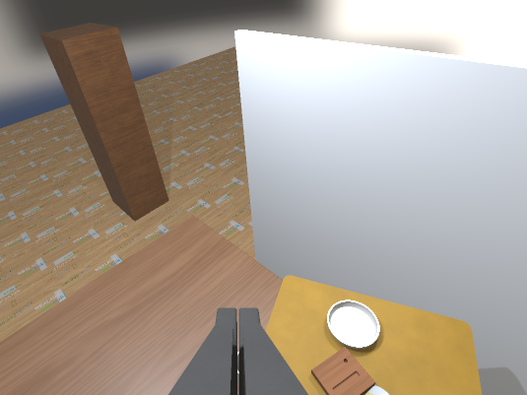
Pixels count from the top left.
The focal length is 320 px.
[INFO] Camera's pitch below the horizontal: 39 degrees
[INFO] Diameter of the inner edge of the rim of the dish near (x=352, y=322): 8 centimeters
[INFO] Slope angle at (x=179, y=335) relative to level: 0 degrees
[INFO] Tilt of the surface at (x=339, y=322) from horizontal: 0 degrees
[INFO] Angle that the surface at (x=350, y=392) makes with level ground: 0 degrees
